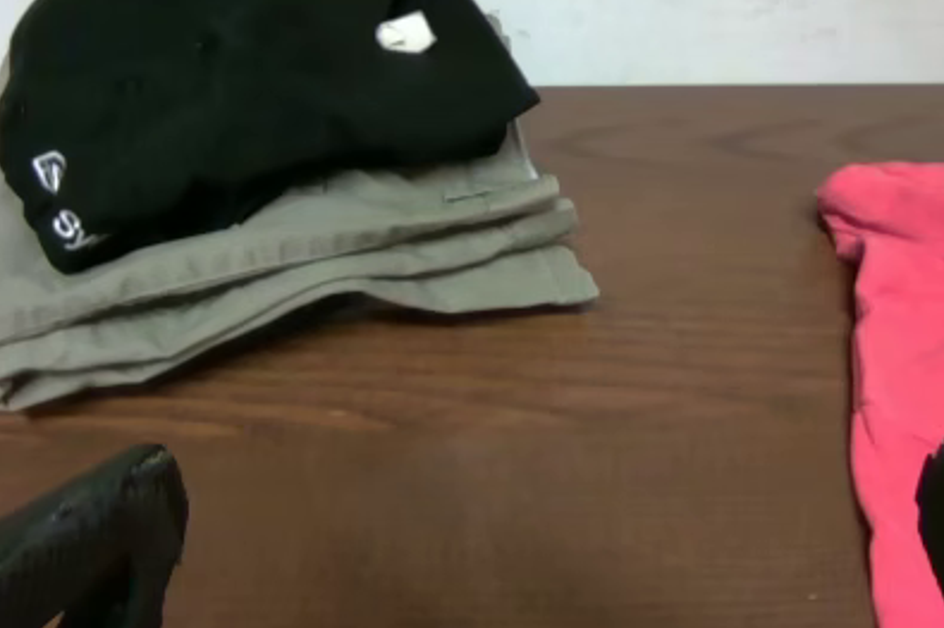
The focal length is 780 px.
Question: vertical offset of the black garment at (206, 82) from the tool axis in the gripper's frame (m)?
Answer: down by 0.027

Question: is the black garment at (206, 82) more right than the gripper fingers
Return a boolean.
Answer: false

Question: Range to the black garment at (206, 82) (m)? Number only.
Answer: 0.336

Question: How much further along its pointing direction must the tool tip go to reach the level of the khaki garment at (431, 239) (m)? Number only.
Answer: 0.242

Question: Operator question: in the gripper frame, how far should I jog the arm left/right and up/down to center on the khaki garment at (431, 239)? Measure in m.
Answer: left by 0.057, down by 0.098

